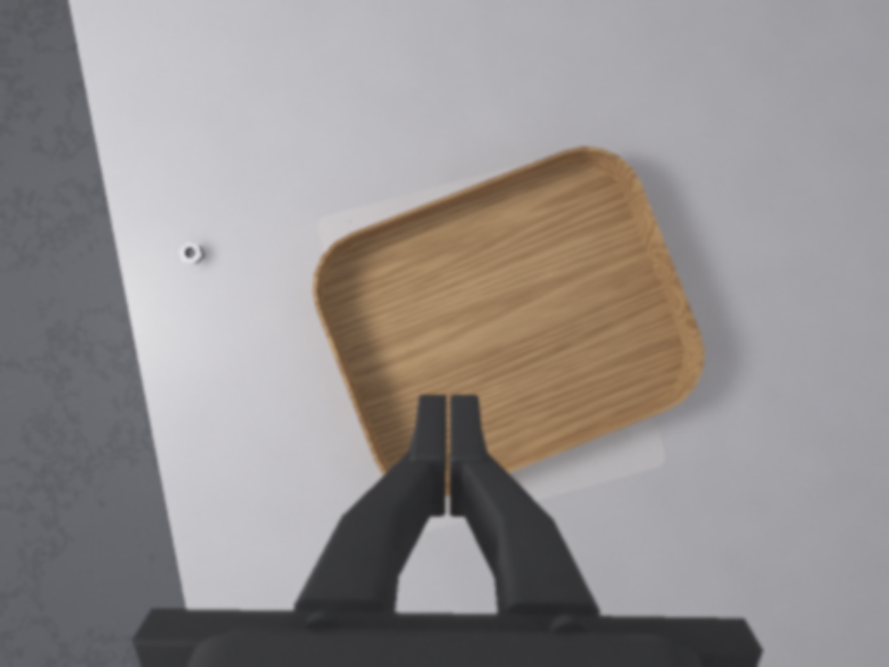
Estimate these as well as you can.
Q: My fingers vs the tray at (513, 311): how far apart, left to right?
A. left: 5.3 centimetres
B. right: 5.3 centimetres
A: B
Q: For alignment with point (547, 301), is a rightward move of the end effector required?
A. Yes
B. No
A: A
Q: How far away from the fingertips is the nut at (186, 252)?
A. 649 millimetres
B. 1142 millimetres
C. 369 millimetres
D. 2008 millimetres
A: C
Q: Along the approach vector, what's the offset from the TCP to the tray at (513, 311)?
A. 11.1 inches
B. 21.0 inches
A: A
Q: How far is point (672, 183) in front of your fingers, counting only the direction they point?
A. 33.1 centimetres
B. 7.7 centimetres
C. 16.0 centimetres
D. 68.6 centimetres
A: A
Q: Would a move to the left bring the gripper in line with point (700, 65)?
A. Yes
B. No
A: B
